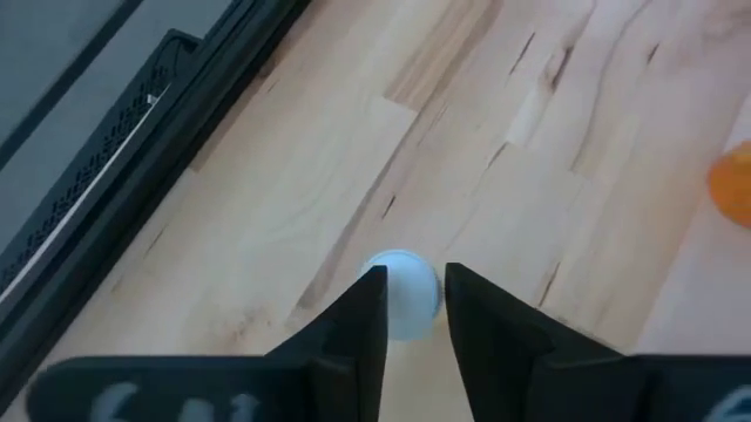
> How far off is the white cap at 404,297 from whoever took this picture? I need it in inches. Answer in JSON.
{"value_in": 4}
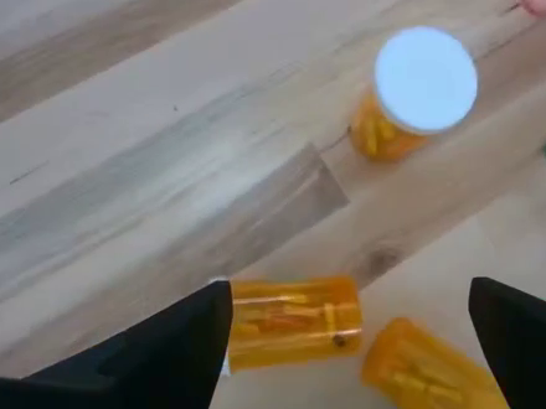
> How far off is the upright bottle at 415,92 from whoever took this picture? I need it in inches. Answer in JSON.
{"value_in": 7}
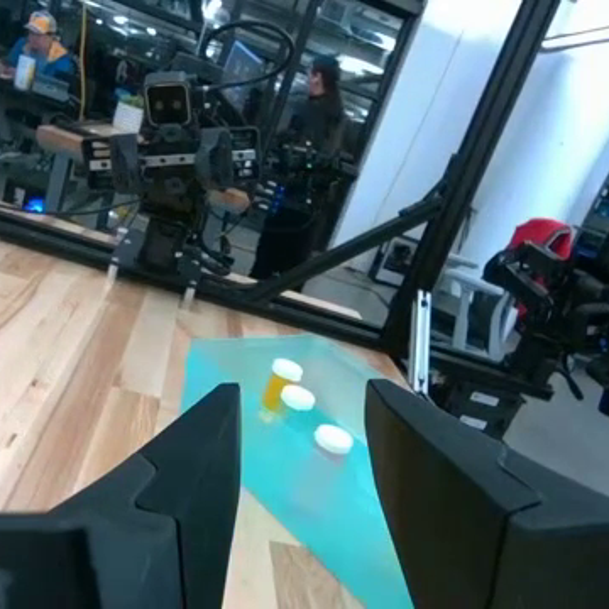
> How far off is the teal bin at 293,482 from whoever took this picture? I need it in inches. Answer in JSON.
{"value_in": 15}
